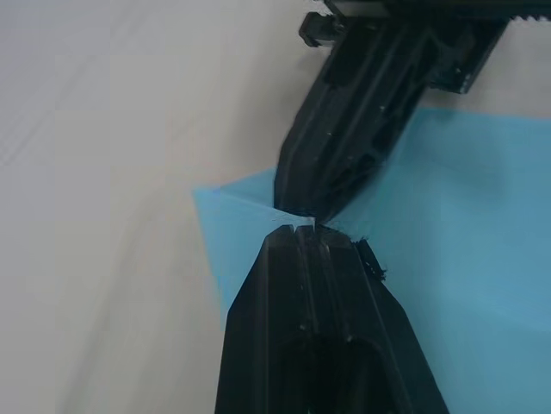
Determine whether pixel x=370, y=301 is positioned farther from the camera than pixel x=379, y=159.
Options: Yes | No
No
what is distance of pixel x=383, y=86 to the camera
Options: 19.5 cm | 8.9 cm
8.9 cm
In this picture, how far from the camera is pixel x=355, y=192?
Options: 16.2 cm | 10.5 cm
10.5 cm
Distance of pixel x=311, y=207 from the lens?
Options: 16.0 cm | 9.6 cm
9.6 cm
Need depth of pixel x=330, y=87 from the camera.
Options: 9.4 cm | 18.2 cm
9.4 cm
Work out how far pixel x=355, y=192 is from pixel x=311, y=207.
Options: 1.8 cm | 2.9 cm
1.8 cm
Pixel x=336, y=71 is less than 4.3 cm from camera, true?
Options: Yes | No
No
